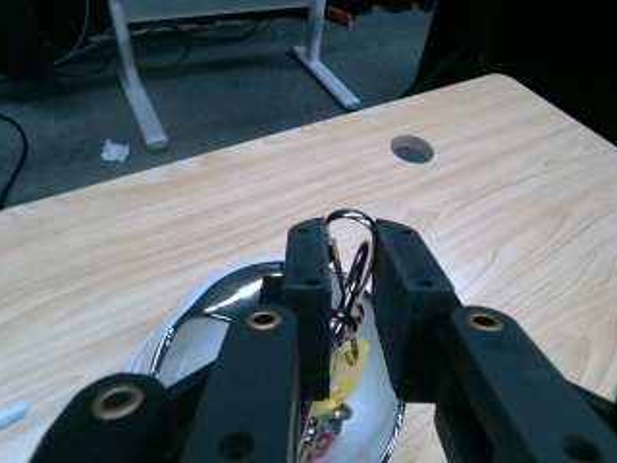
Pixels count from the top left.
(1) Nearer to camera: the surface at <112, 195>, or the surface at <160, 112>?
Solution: the surface at <112, 195>
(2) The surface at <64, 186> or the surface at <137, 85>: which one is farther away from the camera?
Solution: the surface at <137, 85>
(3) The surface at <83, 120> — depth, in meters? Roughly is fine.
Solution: 1.4 meters
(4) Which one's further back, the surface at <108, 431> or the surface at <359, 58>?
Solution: the surface at <359, 58>
